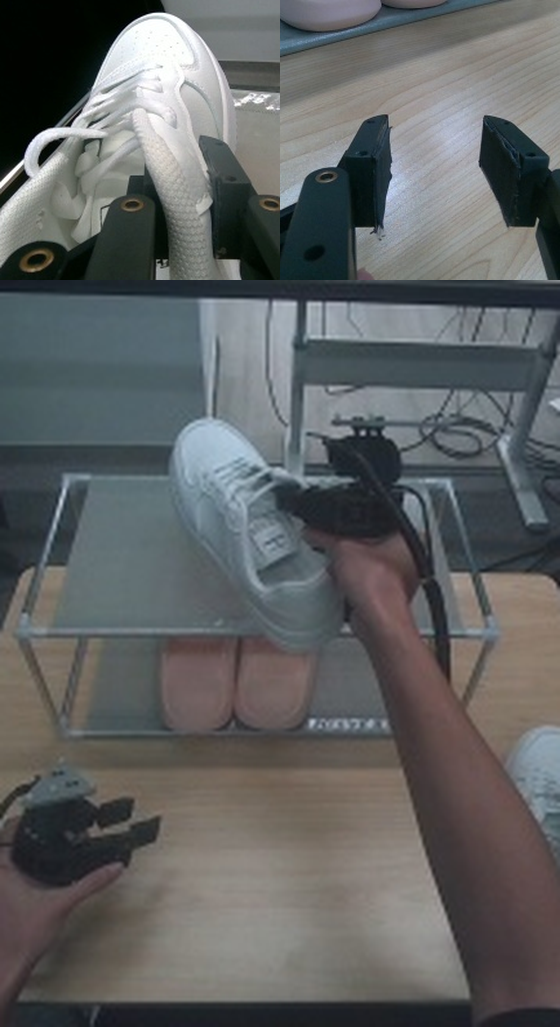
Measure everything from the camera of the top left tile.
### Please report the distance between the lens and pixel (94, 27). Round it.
Its depth is about 1.3 metres.

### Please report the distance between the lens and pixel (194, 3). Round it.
Its depth is about 1.6 metres.

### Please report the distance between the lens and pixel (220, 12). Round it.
Its depth is about 1.5 metres.

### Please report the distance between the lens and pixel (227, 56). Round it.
Its depth is about 1.7 metres.

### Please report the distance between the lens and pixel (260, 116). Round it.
Its depth is about 0.3 metres.

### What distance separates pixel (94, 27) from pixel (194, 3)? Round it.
The distance is about 0.6 metres.

